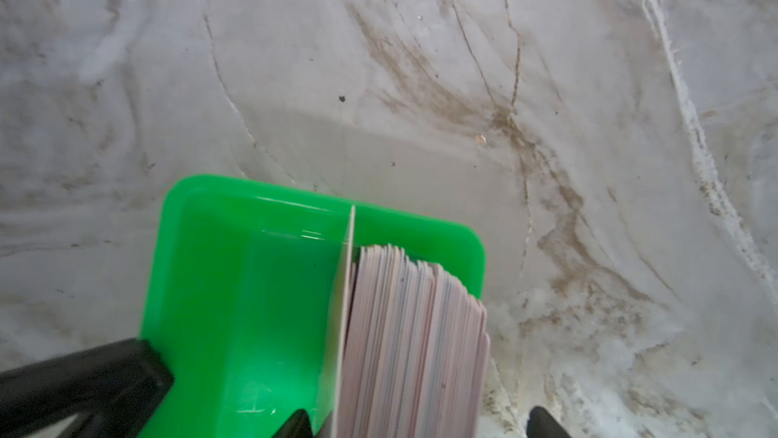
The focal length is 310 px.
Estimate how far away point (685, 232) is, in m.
0.15
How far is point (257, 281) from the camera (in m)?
0.13
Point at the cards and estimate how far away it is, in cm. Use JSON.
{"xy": [407, 358], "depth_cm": 7.8}
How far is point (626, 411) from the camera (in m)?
0.14
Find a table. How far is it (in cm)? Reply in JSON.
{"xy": [606, 122], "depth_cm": 14.8}
